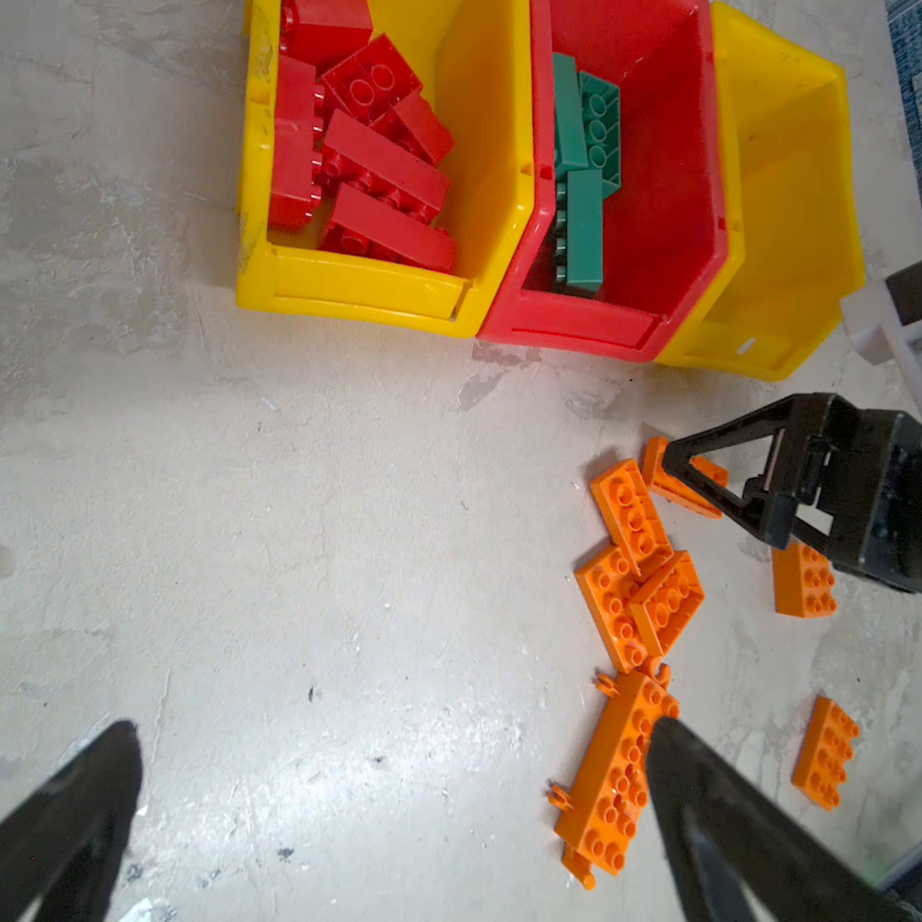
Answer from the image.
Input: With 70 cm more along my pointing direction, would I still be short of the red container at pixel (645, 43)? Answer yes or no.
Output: no
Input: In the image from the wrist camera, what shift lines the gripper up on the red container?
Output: That's 15.1 cm to the right and 14.8 cm up.
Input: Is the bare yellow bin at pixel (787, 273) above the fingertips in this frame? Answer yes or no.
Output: Yes.
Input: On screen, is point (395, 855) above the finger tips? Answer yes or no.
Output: No.
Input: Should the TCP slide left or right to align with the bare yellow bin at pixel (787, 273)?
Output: Pretty sure it's right.
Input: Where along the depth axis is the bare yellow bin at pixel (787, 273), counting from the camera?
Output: 34.4 cm.
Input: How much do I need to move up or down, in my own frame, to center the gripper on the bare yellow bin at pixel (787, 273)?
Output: That's 2.9 cm up, gripper frame.
